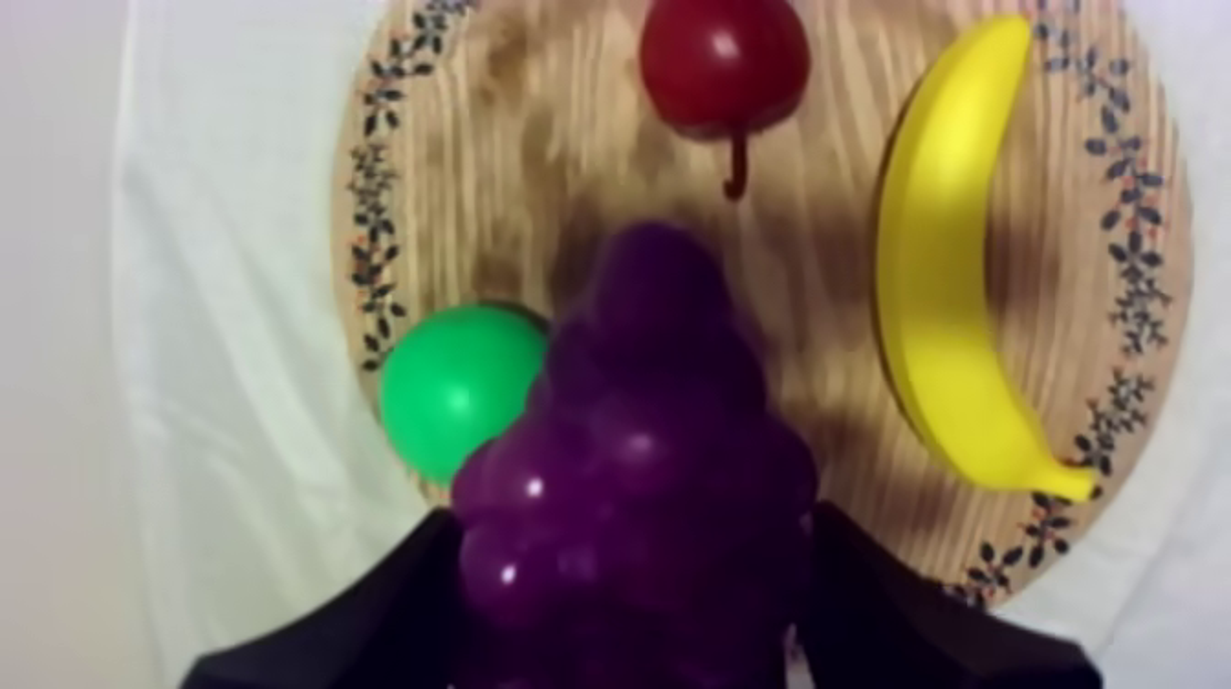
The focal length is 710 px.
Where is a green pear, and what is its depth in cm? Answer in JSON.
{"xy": [449, 389], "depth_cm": 22.7}
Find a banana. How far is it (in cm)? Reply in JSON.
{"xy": [953, 275], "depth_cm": 18.8}
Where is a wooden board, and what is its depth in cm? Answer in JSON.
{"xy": [532, 164], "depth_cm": 25.6}
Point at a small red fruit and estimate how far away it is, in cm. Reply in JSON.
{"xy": [722, 66], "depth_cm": 18.3}
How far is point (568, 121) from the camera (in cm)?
24.6
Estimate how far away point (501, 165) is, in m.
0.259
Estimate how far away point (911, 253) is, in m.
0.189
